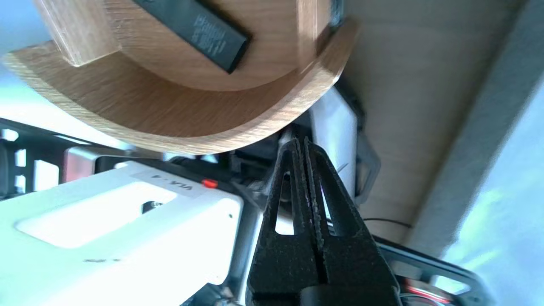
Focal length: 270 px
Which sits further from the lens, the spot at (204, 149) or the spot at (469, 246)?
spot at (469, 246)

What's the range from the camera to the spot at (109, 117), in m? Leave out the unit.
0.282

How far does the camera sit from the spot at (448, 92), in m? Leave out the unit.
0.669

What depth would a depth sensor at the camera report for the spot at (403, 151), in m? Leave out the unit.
0.787

